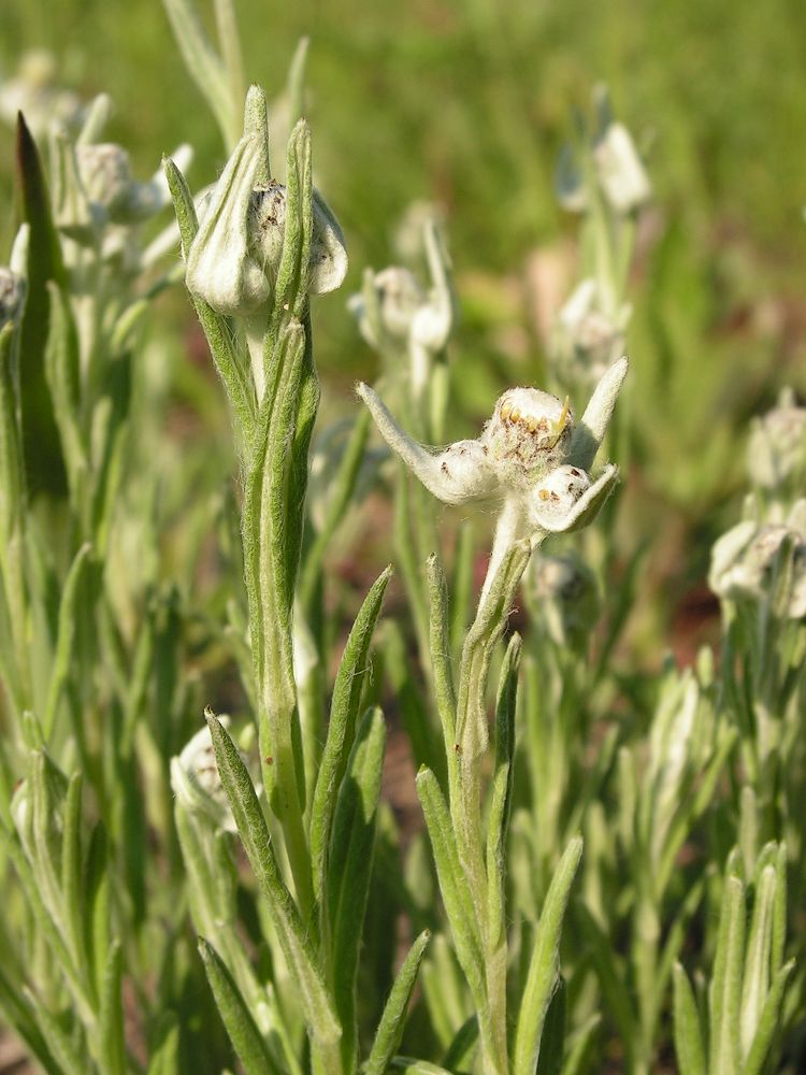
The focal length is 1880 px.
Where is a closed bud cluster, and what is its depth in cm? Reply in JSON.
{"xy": [255, 239], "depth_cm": 17.5}
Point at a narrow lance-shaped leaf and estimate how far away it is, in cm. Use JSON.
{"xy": [37, 319], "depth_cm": 25.0}
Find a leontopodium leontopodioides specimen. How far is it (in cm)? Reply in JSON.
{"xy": [520, 461], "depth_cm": 17.2}
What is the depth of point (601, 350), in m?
0.282
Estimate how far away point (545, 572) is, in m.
0.256
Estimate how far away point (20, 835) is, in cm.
22.0
